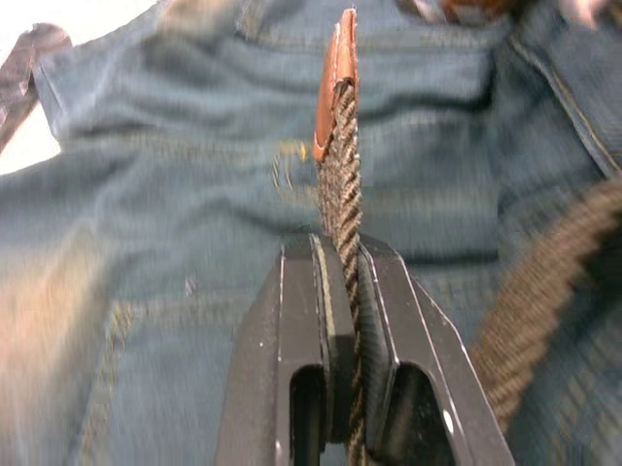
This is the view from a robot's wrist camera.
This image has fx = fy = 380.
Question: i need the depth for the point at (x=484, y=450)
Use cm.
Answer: The point at (x=484, y=450) sits about 5.0 cm away.

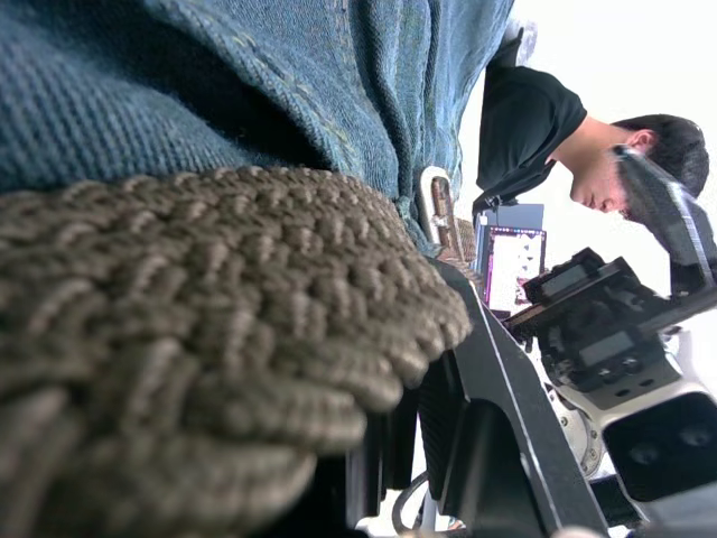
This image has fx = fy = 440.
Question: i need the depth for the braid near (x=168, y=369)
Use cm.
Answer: The braid near (x=168, y=369) sits about 4.7 cm away.

